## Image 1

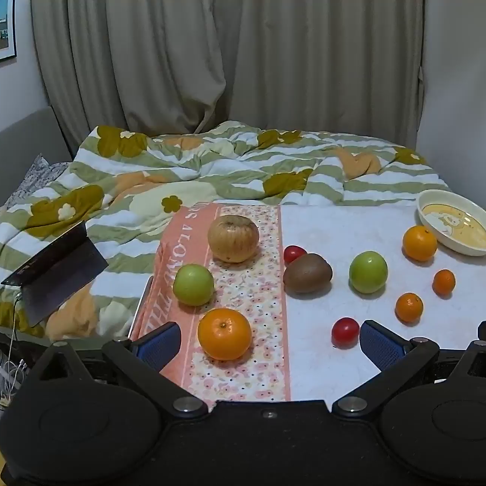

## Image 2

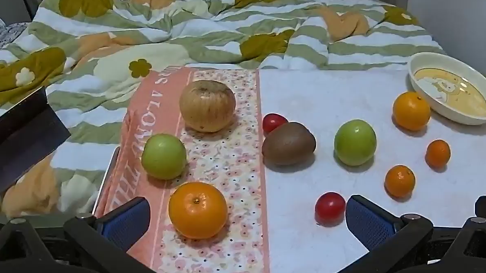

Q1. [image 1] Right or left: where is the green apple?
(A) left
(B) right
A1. B

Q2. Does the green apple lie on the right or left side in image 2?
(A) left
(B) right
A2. B

